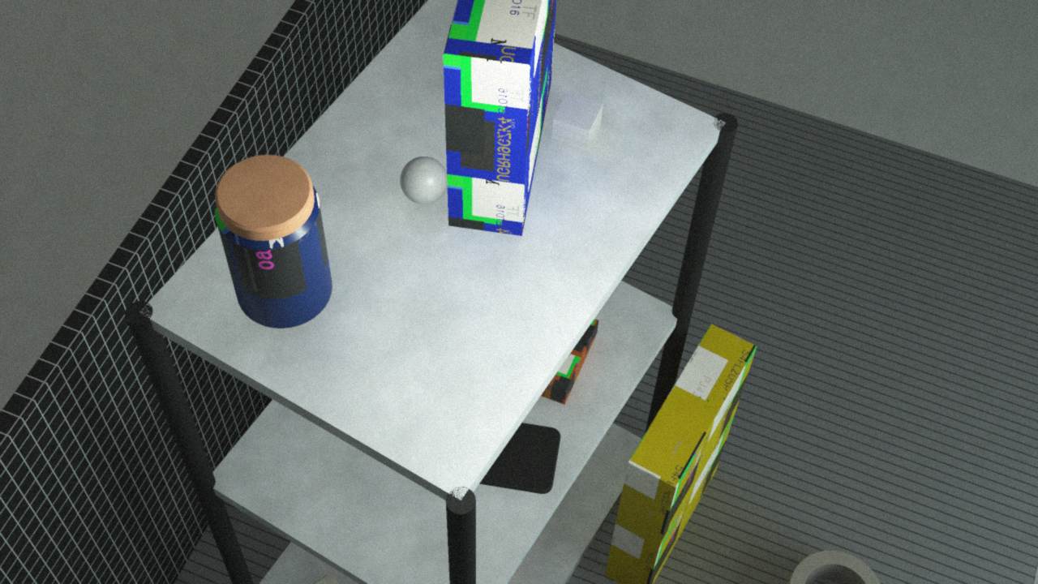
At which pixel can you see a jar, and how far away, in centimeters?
[273,241], 97.2 centimeters

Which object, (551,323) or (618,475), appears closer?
(551,323)

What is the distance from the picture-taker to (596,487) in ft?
5.489

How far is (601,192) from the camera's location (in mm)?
1150

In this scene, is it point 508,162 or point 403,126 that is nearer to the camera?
point 508,162

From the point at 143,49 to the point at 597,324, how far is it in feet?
7.320

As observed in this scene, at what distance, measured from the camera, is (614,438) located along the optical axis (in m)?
1.711

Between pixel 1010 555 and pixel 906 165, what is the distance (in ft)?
1.983

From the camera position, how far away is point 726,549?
5.413 ft

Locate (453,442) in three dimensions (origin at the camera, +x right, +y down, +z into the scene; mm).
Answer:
(-49, 112, 1016)

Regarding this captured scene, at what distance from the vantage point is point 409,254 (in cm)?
111.0

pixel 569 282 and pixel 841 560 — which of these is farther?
pixel 841 560

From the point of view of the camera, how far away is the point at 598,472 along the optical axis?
168.5 cm

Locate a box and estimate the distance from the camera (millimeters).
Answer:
[678, 457], 1381 millimeters

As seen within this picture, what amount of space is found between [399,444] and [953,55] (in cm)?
271.4

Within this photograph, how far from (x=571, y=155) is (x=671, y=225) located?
2.511 ft

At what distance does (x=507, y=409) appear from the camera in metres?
1.033

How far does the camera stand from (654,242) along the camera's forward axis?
1901 mm

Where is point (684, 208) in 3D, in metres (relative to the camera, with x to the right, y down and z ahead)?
(0.235, -0.118, 1.934)
